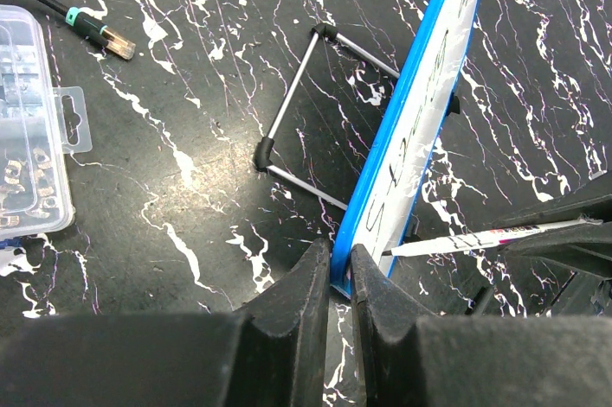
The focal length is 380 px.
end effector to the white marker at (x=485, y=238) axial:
1.9in
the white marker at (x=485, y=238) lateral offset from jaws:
Right: 3.5in
